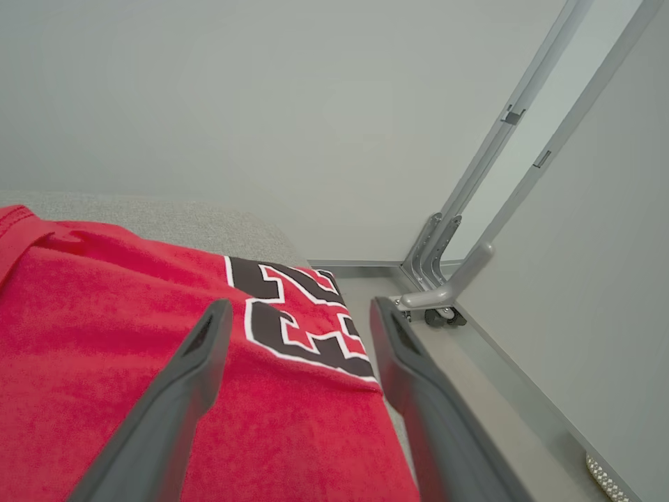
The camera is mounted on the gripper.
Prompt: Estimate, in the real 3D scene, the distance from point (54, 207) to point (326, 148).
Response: It's about 47.6 cm.

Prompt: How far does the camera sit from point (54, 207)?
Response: 25.2 cm or so.

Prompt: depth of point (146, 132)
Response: About 51.0 cm.

